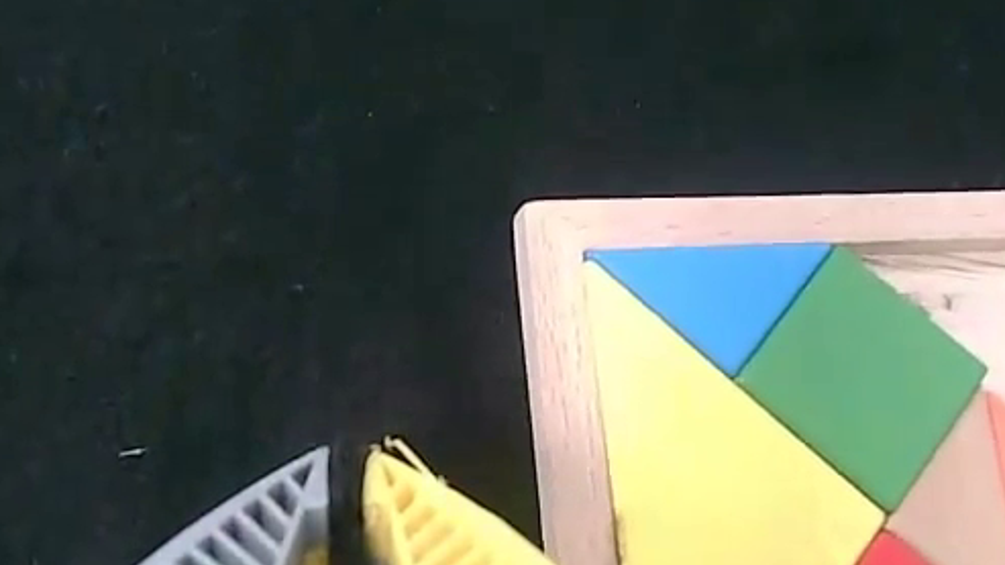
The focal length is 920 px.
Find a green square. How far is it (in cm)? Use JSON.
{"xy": [863, 374], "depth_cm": 17.9}
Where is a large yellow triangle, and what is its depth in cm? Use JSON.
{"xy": [720, 510], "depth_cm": 17.0}
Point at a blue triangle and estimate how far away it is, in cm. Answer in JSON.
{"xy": [712, 288], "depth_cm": 18.2}
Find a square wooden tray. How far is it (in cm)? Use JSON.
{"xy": [547, 366], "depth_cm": 17.6}
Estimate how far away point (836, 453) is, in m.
0.174
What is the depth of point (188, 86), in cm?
18.7
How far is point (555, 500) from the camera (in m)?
0.169
